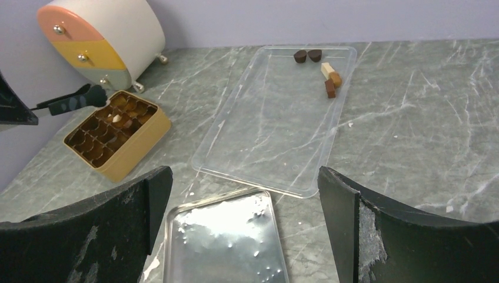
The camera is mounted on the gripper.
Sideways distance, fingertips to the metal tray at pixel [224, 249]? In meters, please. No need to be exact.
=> 0.04 meters left, approximately.
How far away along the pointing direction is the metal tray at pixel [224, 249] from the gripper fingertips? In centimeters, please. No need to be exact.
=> Estimated 4 centimeters.
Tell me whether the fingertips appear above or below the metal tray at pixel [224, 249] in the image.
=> The fingertips appear above the metal tray at pixel [224, 249] in the image.
